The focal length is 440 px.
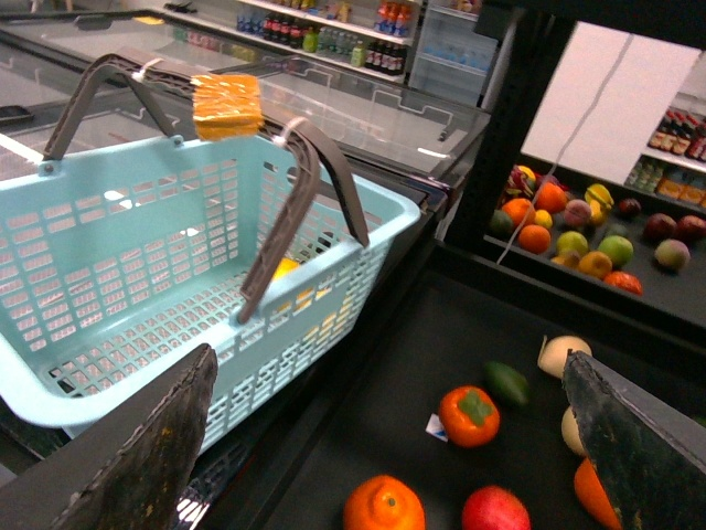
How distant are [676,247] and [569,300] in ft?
1.87

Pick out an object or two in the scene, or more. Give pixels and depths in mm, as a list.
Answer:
- light blue basket (167,232): 538 mm

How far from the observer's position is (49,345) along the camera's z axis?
0.47 meters

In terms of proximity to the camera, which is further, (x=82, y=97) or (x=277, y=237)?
(x=82, y=97)

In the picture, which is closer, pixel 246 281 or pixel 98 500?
pixel 98 500

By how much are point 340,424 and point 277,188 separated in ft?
1.15

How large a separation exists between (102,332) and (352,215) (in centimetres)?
35.2

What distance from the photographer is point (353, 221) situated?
0.36 m

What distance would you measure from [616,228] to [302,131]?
53.00 inches

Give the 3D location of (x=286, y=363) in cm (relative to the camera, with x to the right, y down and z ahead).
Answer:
(-6.8, 9.7, 45.3)

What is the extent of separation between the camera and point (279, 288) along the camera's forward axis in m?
0.32

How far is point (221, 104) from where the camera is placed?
1.027 feet

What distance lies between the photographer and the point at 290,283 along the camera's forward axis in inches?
12.82

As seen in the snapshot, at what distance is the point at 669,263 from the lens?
121.9 centimetres

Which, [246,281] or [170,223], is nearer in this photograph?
[246,281]

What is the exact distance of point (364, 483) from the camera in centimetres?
58.3

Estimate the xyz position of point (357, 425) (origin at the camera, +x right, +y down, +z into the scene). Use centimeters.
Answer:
(0.8, 23.1, 65.0)

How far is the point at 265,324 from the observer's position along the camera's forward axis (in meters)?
0.35
